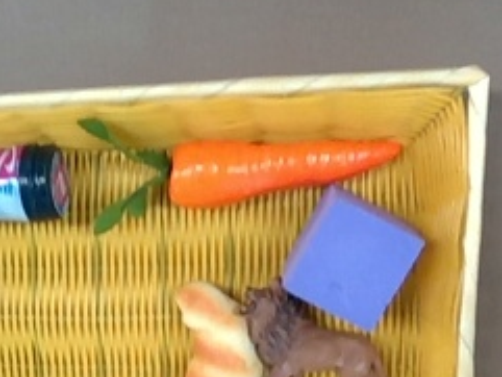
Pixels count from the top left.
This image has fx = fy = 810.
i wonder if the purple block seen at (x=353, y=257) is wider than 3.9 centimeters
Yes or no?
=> yes
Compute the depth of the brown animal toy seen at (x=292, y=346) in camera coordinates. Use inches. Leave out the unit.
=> 19.8
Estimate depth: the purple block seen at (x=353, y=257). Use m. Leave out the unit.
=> 0.458
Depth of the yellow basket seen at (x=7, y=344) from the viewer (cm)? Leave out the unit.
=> 55.5
